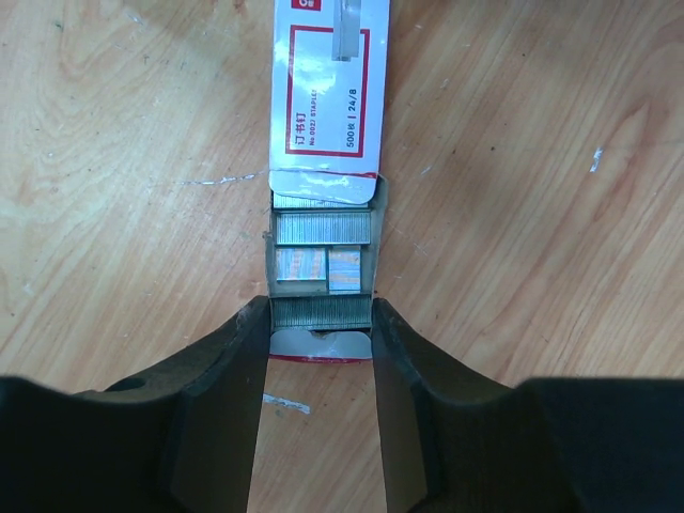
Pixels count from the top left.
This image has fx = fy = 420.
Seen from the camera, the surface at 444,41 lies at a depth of 153 mm.
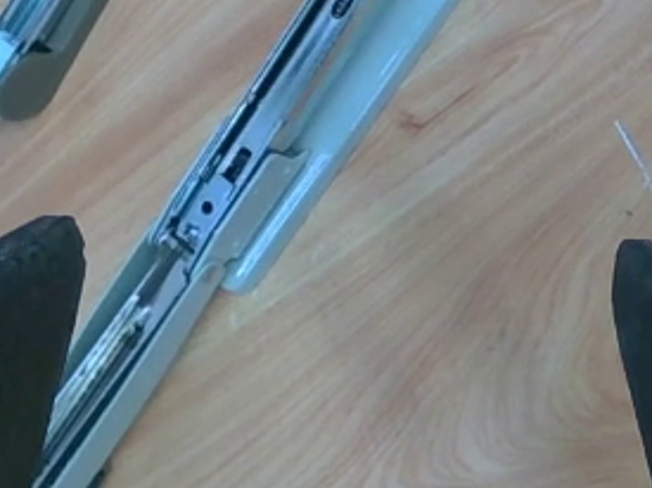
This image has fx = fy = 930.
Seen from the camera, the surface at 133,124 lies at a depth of 315 mm.
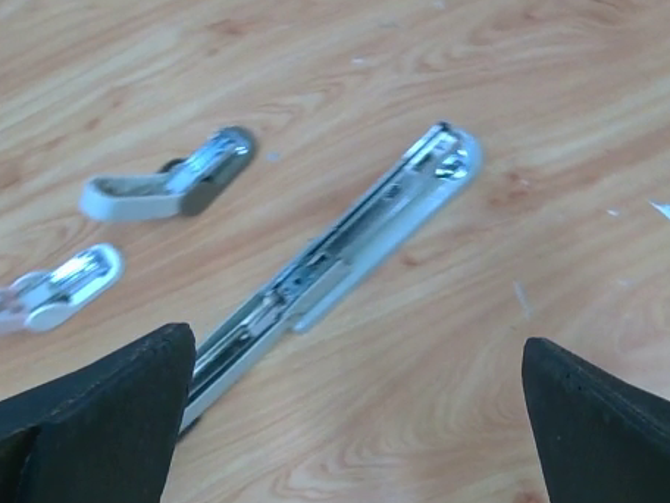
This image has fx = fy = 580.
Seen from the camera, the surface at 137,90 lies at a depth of 406 mm.
